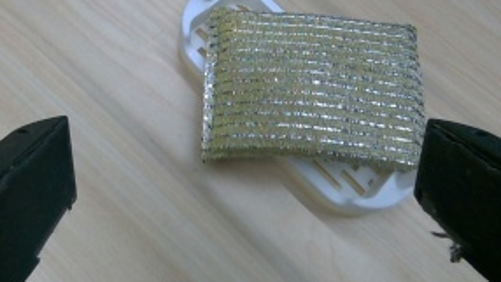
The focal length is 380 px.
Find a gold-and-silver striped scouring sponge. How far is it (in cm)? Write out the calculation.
Location: (314, 88)
Edges: (206, 83), (423, 97)
Size in the image = √((423 - 206)² + (97 - 83)²) = 217 px
True size ≈ 12.1 cm
Depth = focal length × true size / size in the image = 380 × 12.1 / 217 = 21.2 cm
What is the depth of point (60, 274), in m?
0.187
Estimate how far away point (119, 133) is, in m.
0.218
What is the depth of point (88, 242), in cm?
19.4
